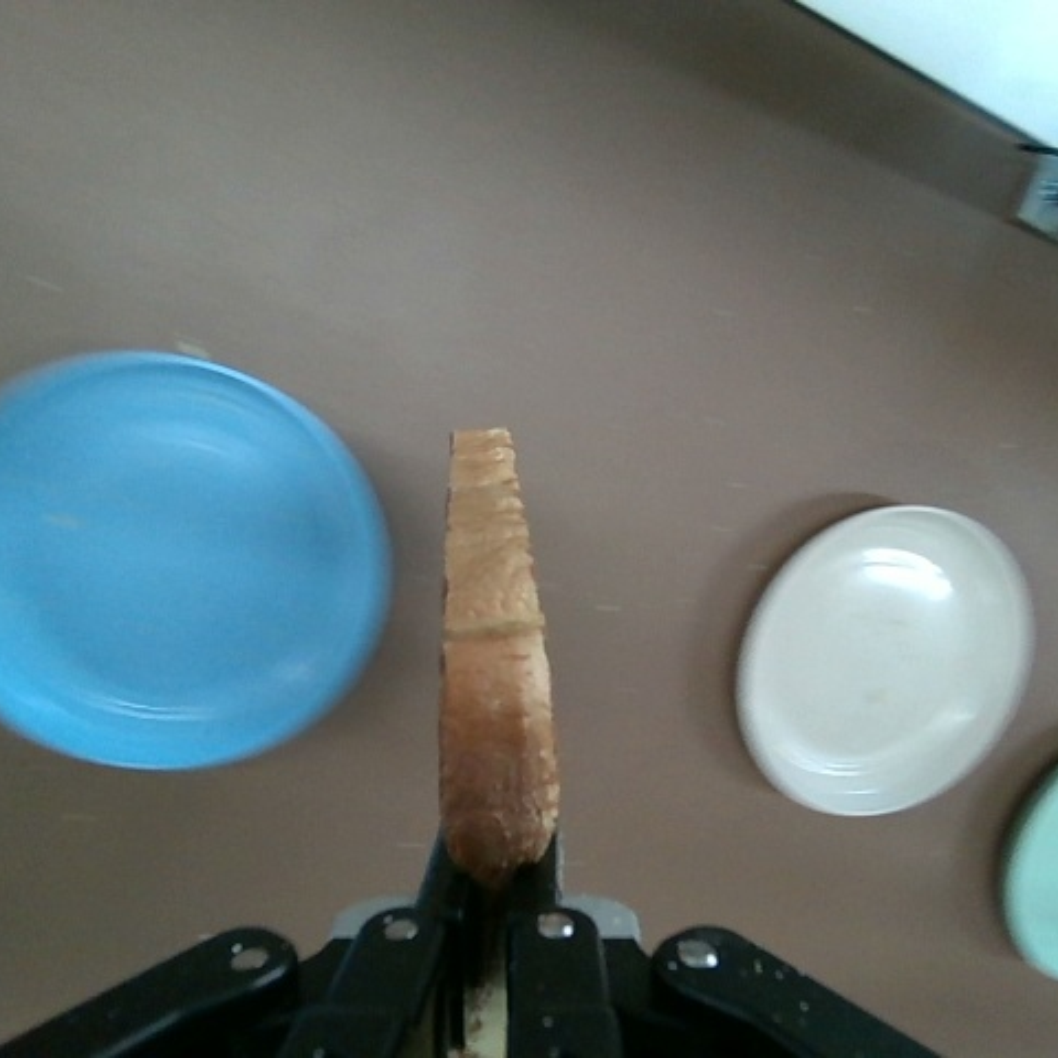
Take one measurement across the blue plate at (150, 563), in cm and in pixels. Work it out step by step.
Real size ≈ 19.8 cm
Opposite edges: (147, 353), (147, 768)
Apparent size = 768 - 353 = 415 px
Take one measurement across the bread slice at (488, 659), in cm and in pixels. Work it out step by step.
Real size ≈ 1.6 cm
Opposite edges: (441, 659), (545, 659)
Apparent size = 545 - 441 = 104 px
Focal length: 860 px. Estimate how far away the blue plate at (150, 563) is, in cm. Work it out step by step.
Depth = focal length × real size / apparent size = 860 × 19.8 / 415 = 41.0 cm
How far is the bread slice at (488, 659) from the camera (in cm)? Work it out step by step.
Depth = focal length × real size / apparent size = 860 × 1.6 / 104 = 13.2 cm
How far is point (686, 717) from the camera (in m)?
0.518
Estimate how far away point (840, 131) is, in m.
0.468
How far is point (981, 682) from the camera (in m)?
0.562
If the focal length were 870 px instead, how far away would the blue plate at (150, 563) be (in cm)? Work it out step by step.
Depth = focal length × real size / apparent size = 870 × 19.8 / 415 = 41.5 cm
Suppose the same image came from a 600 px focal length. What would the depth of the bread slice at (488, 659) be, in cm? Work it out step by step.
Depth = focal length × real size / apparent size = 600 × 1.6 / 104 = 9.2 cm
